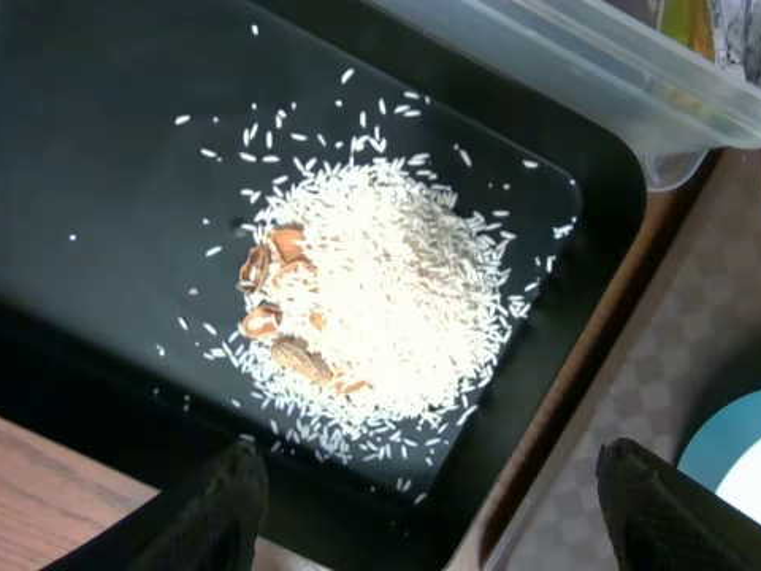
L/R of the black tray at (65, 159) w.r.t. gripper - Left.
the black tray depth from viewpoint - 8.2in.
